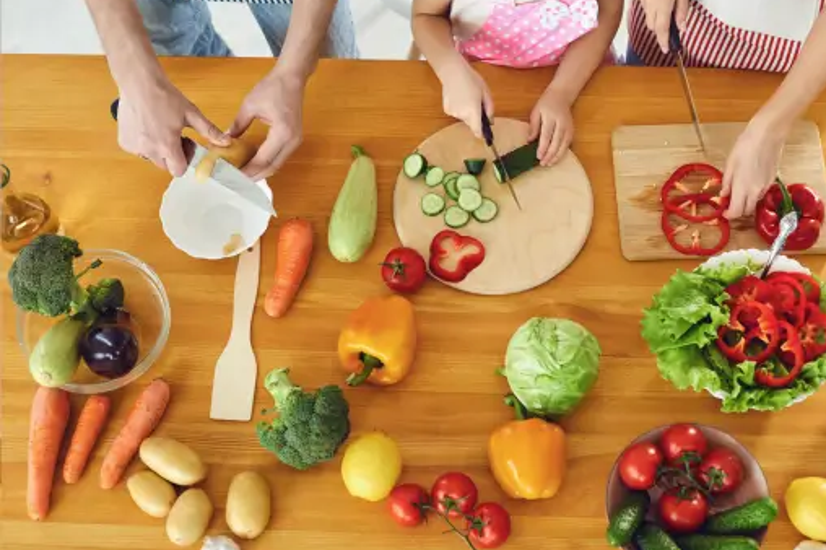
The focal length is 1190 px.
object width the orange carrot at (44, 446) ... 0.04 m.
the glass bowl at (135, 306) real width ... 0.21 m.
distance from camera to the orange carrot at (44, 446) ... 1.55 m.
